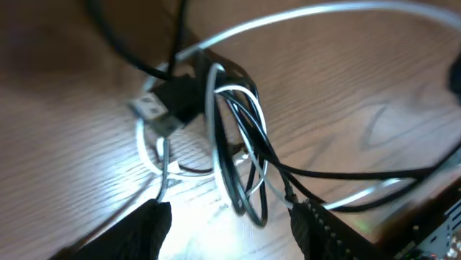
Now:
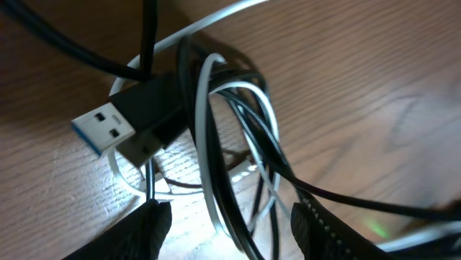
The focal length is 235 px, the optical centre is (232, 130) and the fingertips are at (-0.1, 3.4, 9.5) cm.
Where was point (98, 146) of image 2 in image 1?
[145, 117]
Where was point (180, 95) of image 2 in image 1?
[196, 92]
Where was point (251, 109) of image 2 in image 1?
[244, 108]
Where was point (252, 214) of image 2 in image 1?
[246, 190]
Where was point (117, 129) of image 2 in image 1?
[158, 109]
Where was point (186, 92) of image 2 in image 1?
[198, 90]
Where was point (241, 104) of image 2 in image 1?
[237, 103]
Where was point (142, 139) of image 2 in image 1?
[168, 122]
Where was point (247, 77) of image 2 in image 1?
[241, 83]
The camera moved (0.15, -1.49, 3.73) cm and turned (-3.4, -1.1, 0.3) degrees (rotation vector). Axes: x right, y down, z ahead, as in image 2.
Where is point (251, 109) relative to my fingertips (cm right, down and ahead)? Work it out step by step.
Same point in image 1: (244, 108)
Lens distortion: small
With the camera's turn undone = (244, 108) rotated by (3.4, 1.1, -0.3) degrees = (248, 94)
Shift in y = 94 − 109 = -15 px
Pixels from centre = 94 − 130 = -36 px
Depth = (focal length × move down − pixels from centre × move ahead) / shift = (235 × (-1.49) − (-36) × 3.73) / (-15) = (-350.15 − (-134.28)) / (-15) = -215.87 / (-15) = 14.4 cm
Right of the camera = (x − centre x) × depth / focal length = (251 − 232) × 14.4 / 235 = 1.2 cm
Down from the camera = (y − centre y) × depth / focal length = (109 − 130) × 14.4 / 235 = -1.3 cm
Offset = (right, down, depth) − fingertips = (1.2, -1.3, 14.4) − (-0.1, 3.4, 9.5) = (1.3, -4.7, 4.9) cm
Between the fingers? no
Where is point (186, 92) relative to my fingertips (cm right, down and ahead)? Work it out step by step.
Same point in image 1: (198, 90)
Lens distortion: small
With the camera's turn undone = (198, 90) rotated by (3.4, 1.1, -0.3) degrees = (202, 76)
Shift in x = 202 − 186 = 16 px
Pixels from centre = 202 − 232 = -30 px
Depth = (focal length × move right − pixels from centre × move ahead) / shift = (235 × 0.15 − (-30) × 3.73) / 16 = (35.25 − (-111.9)) / 16 = 147.15 / 16 = 9.2 cm
Right of the camera = (x − centre x) × depth / focal length = (186 − 232) × 9.2 / 235 = -1.8 cm
Down from the camera = (y − centre y) × depth / focal length = (92 − 130) × 9.2 / 235 = -1.5 cm
Offset = (right, down, depth) − fingertips = (-1.8, -1.5, 9.2) − (-0.1, 3.4, 9.5) = (-1.7, -4.9, -0.3) cm
Between the fingers? no
